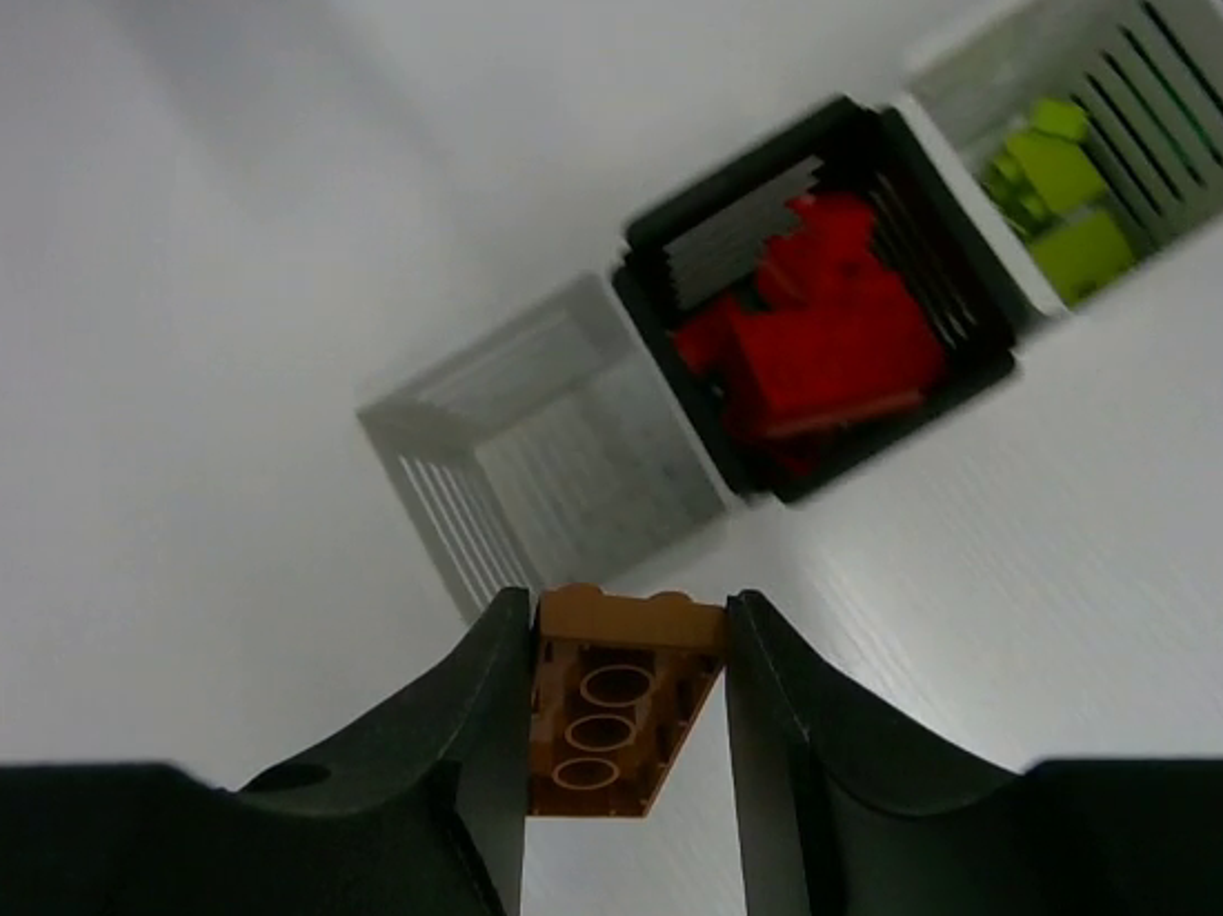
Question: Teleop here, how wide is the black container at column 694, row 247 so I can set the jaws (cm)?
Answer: 8.5

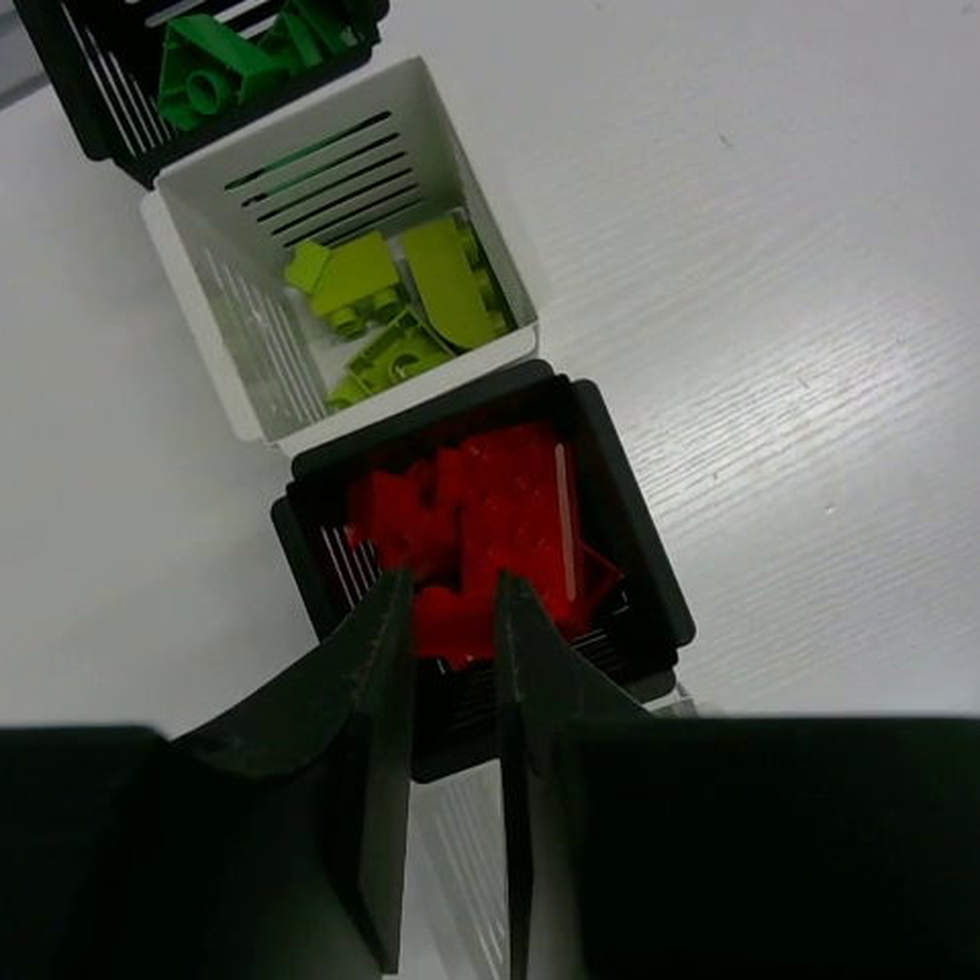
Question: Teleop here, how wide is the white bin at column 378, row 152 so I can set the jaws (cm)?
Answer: 8.4

